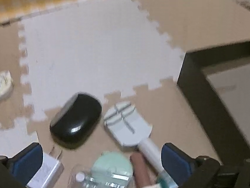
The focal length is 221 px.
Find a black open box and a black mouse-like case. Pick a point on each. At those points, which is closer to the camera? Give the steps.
Black open box: at (215, 59), depth ≈ 32.4 cm
Black mouse-like case: at (76, 120), depth ≈ 27.9 cm
Comparison: 27.9 < 32.4
Closer to the camera: black mouse-like case
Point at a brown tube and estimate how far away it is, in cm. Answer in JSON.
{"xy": [141, 170], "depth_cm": 24.8}
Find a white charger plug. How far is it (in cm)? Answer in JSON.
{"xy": [45, 173], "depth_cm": 24.0}
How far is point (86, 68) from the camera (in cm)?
37.6
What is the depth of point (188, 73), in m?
0.301
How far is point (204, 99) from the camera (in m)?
0.273
